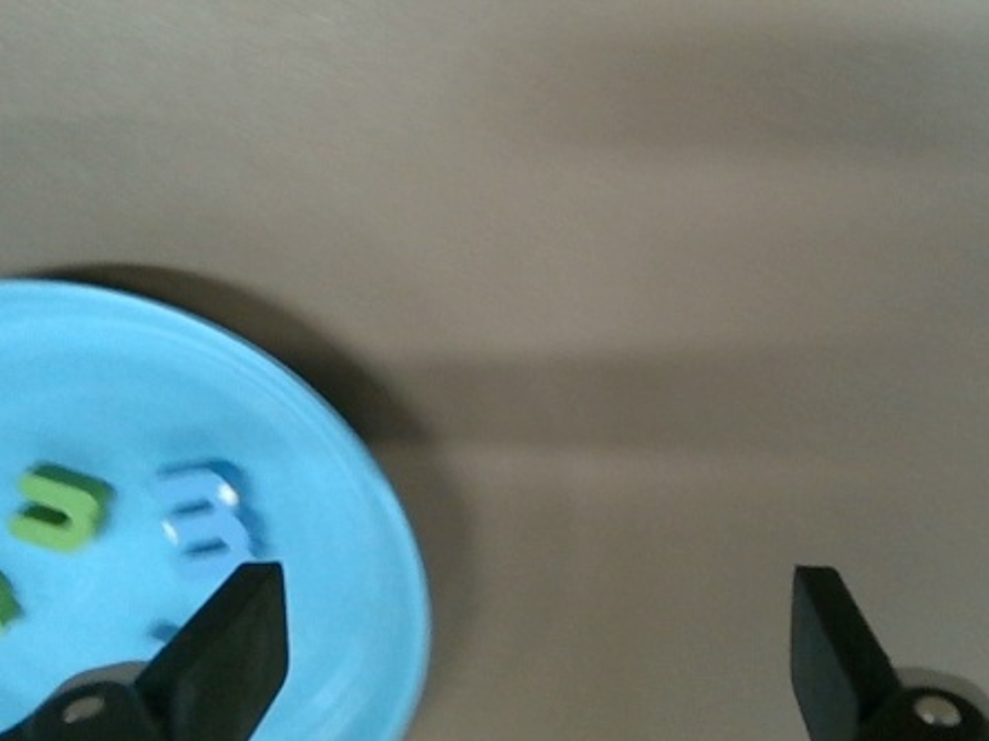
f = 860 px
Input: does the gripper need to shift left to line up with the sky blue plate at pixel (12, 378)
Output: yes
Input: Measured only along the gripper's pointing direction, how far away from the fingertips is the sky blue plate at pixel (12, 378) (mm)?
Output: For the fingertips to be even with the sky blue plate at pixel (12, 378), the arm must advance 85 millimetres.
